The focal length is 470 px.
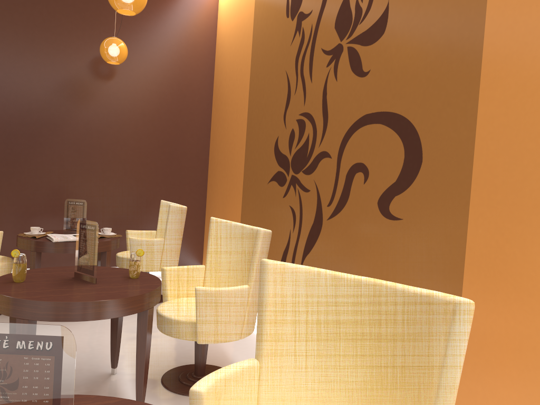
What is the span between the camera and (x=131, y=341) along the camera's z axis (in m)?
3.59

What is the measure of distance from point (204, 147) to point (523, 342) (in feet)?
16.5

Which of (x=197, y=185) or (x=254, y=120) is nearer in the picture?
(x=254, y=120)

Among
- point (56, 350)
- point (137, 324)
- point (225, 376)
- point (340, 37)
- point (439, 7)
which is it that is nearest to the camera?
point (56, 350)

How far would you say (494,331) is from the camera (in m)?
1.85

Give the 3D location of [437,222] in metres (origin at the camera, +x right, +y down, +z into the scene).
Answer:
(0.78, 0.09, 2.17)

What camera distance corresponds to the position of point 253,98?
15.4 feet

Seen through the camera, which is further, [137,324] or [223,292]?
[223,292]

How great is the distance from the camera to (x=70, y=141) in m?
5.58

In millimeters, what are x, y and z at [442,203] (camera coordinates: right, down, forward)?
(794, 6, 2149)

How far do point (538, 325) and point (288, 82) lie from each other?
9.06 feet

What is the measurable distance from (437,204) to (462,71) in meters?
0.60

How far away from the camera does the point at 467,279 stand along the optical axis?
199cm

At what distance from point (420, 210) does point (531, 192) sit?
61 centimetres

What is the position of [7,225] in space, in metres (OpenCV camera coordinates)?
(-3.00, 0.27, 5.33)

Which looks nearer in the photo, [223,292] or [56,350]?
[56,350]

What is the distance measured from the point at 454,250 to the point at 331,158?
1.26m

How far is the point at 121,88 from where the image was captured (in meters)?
5.79

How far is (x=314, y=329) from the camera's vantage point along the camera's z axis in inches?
64.8

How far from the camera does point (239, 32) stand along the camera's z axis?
5.26 meters

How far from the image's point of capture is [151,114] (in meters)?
5.95

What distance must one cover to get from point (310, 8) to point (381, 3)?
39.3 inches

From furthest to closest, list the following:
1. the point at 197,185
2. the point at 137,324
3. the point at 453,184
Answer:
1. the point at 197,185
2. the point at 137,324
3. the point at 453,184
